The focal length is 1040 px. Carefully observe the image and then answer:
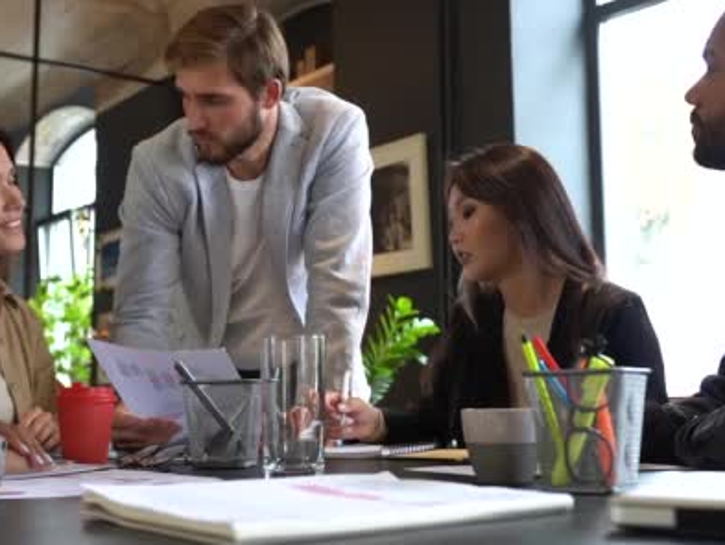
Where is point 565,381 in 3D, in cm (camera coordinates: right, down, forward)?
(18, 10, 91)

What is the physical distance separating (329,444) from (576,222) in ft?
2.48

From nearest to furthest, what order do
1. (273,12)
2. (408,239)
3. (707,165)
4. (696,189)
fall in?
(707,165) → (696,189) → (408,239) → (273,12)

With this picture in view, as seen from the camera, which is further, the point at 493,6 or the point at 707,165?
the point at 493,6

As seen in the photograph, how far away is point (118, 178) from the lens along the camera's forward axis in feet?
21.5

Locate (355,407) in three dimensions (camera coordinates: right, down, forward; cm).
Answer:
(-1, 22, 167)

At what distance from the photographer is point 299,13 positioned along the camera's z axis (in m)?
5.43

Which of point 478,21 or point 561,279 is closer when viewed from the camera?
point 561,279

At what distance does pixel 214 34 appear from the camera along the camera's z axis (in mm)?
2103

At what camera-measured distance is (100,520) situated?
764 millimetres

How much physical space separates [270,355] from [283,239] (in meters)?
0.87

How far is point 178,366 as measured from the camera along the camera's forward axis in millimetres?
1324

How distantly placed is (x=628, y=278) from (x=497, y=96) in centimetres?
85

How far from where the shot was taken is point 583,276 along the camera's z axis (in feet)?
6.66

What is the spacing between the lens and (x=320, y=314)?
198cm

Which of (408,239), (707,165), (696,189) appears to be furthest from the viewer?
(408,239)

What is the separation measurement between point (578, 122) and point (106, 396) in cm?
296

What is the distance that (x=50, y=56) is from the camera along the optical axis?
20.9 feet

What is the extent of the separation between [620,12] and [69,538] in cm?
377

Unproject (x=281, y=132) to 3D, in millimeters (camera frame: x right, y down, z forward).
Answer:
(-173, -298, 2196)

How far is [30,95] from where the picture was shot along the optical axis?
6.35 meters

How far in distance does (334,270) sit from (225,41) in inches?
20.6

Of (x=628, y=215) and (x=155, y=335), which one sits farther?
(x=628, y=215)
